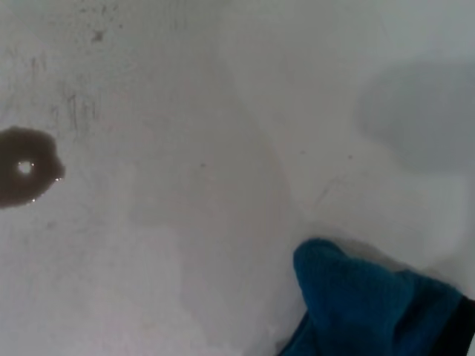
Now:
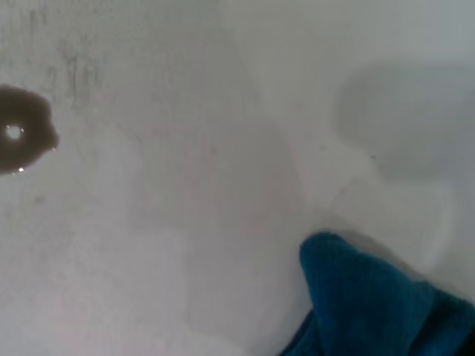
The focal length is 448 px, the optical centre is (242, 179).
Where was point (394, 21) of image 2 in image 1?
[359, 22]
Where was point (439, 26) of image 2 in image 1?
[402, 21]
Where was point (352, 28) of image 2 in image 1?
[320, 33]
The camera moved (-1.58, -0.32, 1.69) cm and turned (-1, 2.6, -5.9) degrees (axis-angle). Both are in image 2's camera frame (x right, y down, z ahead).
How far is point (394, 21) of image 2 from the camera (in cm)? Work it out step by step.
Same point in image 1: (359, 22)
Lens distortion: small
With the camera's turn undone = (359, 22) rotated by (1, -2.6, 5.9) degrees = (354, 27)
Disparity in x = 354 - 394 = -40 px
Pixels from centre = 354 - 242 = 112 px
Depth = (focal length · move right - pixels from centre · move ahead) / disparity = (448 · (-1.58) - 112 · 1.69) / (-40) = (-707.84 - 189.28) / (-40) = -897.12 / (-40) = 22.4 cm
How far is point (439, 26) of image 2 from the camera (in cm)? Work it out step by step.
Same point in image 1: (402, 21)
Lens distortion: small
With the camera's turn undone = (402, 21) rotated by (1, -2.6, 5.9) degrees = (396, 31)
Disparity in x = 396 - 439 = -43 px
Pixels from centre = 396 - 242 = 154 px
Depth = (focal length · move right - pixels from centre · move ahead) / disparity = (448 · (-1.58) - 154 · 1.69) / (-43) = (-707.84 - 260.26) / (-43) = -968.1 / (-43) = 22.5 cm
